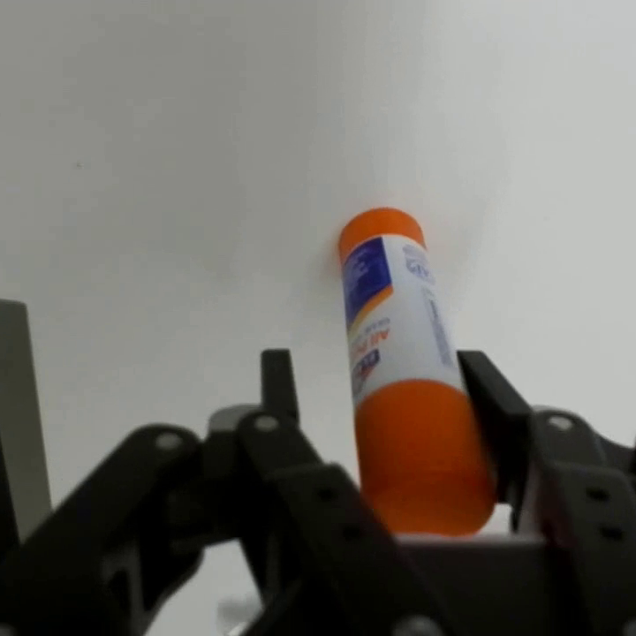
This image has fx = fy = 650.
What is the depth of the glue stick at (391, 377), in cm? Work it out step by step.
True size: about 2.5 cm
Opposite edges: (351, 385), (459, 365)
Size in pixels = sqrt((459 - 351)^2 + (385 - 365)^2) = 110 px
Distance = focal length * true size / size in pixels = 650 * 2.5 / 110 = 14.8 cm
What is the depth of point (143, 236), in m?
0.214
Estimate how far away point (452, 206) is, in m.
0.201
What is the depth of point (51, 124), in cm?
19.2
